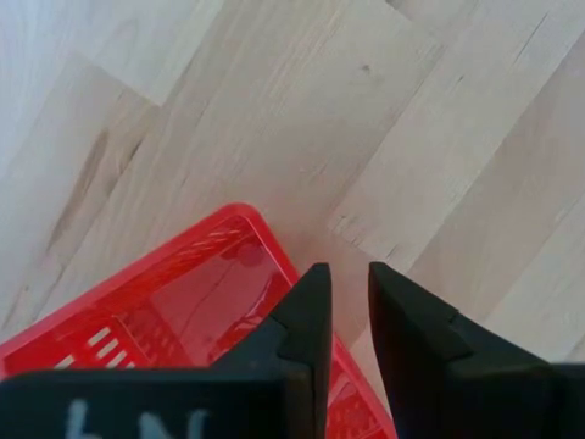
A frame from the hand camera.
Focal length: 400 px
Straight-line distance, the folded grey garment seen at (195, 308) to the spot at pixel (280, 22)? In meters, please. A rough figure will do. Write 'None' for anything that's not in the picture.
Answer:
None
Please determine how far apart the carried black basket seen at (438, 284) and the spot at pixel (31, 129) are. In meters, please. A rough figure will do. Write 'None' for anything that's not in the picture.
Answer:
None
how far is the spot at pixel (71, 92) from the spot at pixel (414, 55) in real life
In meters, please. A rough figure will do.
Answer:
0.15
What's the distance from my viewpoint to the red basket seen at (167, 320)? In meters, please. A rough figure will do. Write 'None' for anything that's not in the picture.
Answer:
0.19
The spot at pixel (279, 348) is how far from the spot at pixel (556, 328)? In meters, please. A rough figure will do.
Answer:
0.18
